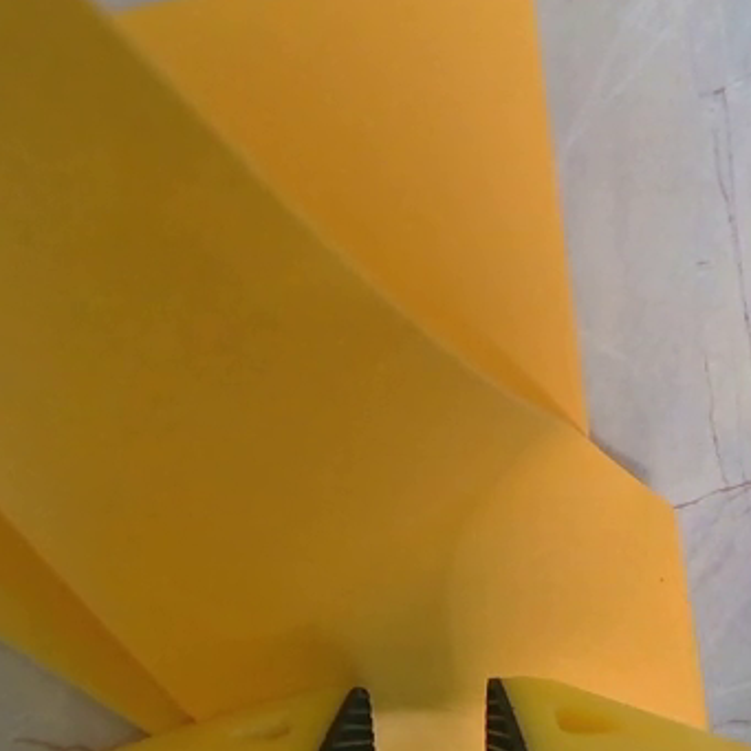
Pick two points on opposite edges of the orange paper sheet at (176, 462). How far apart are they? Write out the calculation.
Physical size ≈ 3.6 cm
Opposite edges: (64, 578), (369, 266)
Size in the image = √((369 − 64)² + (578 − 266)²) = 436 px
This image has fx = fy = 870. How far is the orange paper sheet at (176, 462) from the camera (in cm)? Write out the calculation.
Depth = focal length × physical size / size in the image = 870 × 3.6 / 436 = 7.2 cm
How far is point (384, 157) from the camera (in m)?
0.072
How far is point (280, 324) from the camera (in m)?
0.073
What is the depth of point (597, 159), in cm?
8.8
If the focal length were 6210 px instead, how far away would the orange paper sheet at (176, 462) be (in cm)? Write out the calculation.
Depth = focal length × physical size / size in the image = 6210 × 3.6 / 436 = 51.3 cm
